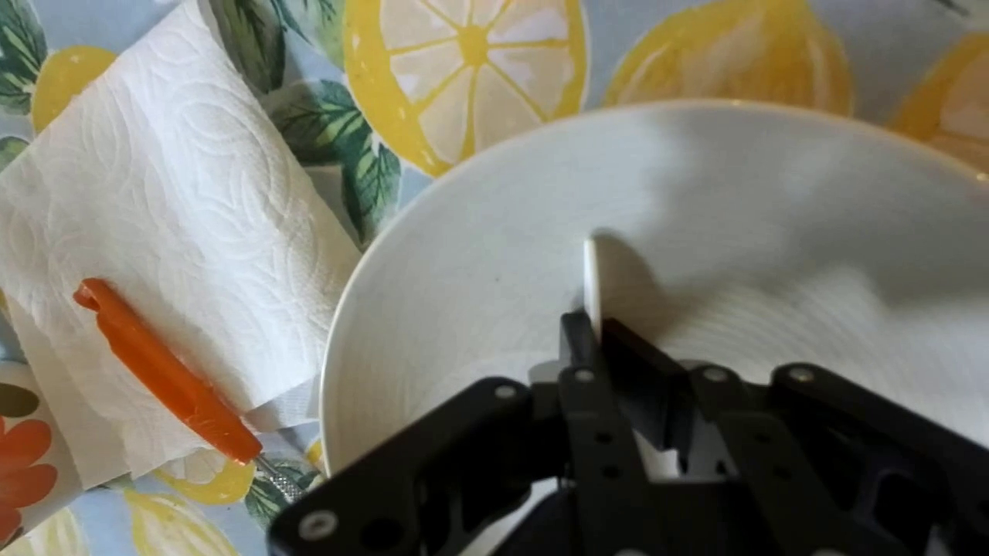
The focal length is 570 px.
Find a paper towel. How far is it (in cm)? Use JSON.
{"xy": [177, 200], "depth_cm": 21.2}
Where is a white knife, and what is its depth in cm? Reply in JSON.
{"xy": [591, 281], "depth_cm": 16.5}
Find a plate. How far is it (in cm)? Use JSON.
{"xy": [447, 247], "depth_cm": 16.8}
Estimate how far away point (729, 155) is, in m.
0.134
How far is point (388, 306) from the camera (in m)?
0.171
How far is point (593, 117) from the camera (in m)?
0.140
